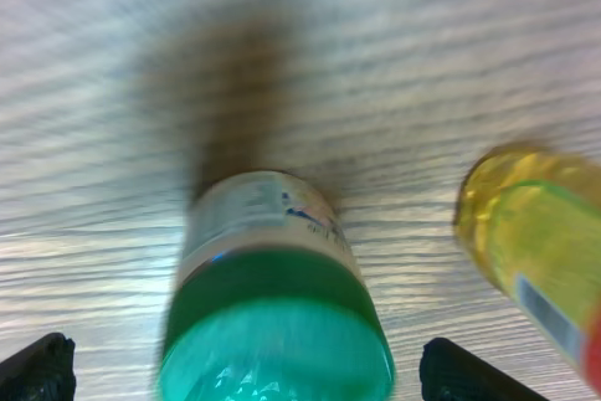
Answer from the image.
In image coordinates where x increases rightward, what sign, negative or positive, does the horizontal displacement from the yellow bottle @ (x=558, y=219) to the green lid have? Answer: negative
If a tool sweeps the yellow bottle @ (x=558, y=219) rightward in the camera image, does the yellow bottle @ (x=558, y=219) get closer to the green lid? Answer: no
